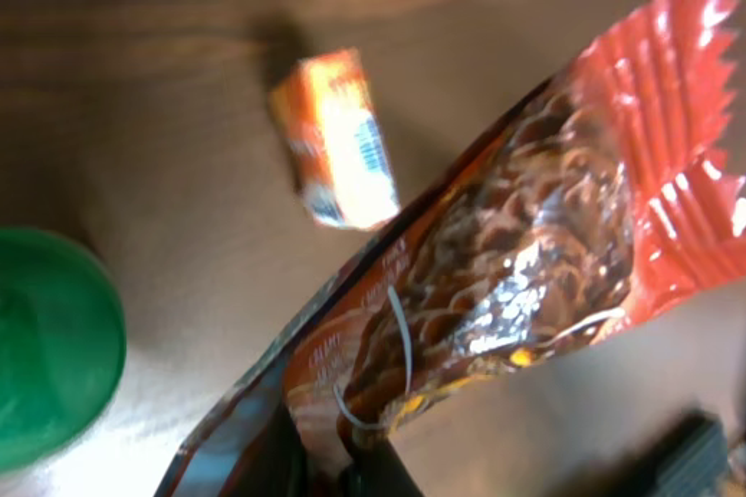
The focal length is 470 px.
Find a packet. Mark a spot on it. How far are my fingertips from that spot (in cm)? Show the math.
Where the fingertips would meet: pixel (311, 424), depth: about 9.5 cm
Packet: pixel (321, 99), depth: about 19.3 cm
Ahead = object depth - fingertip depth = 19.3 - 9.5 = 9.8 cm
Right of the fingertips: about 0.3 cm
Down from the fingertips: about -9.9 cm
Distance = sqrt(ahead^2 + right^2 + down^2) = sqrt(9.8^2 + 0.3^2 + (-9.9)^2) = 13.9 cm
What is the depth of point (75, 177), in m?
0.202
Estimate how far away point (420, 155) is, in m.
0.280
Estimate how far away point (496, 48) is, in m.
0.300
